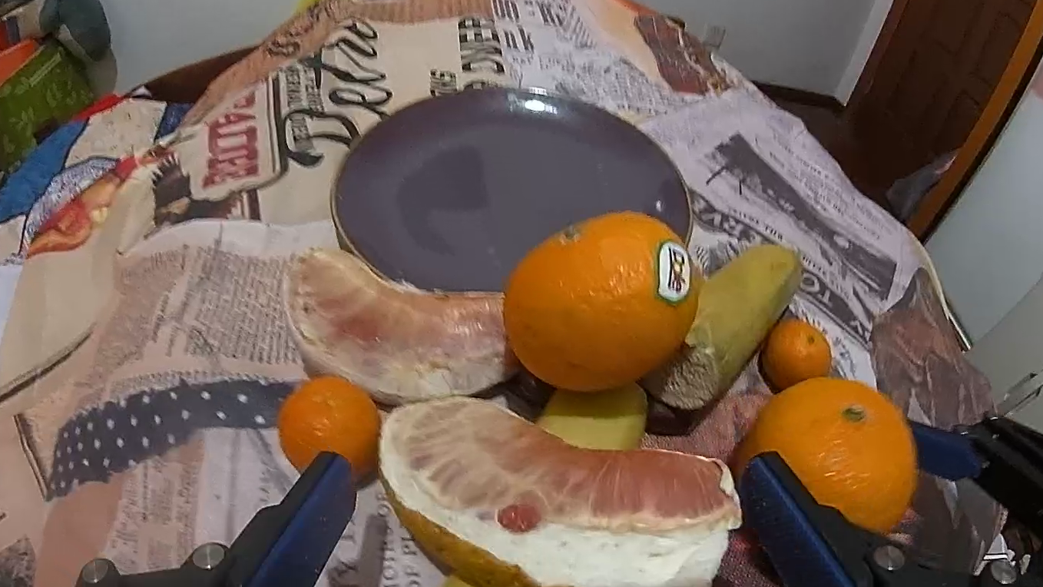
Query: If the image is rotated 180 degrees, which side of the larger orange located at (602, 303) does the pomelo wedge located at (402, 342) end up on: right or left?
Result: right
Query: Does hugging the left side of the frame give less or more clearance from the newspaper-print cloth located at (150, 363) than hugging the right side?
Result: less
Query: If the larger orange located at (602, 303) were slid straight toward the pomelo wedge, would it move right or left across the image?
Result: left
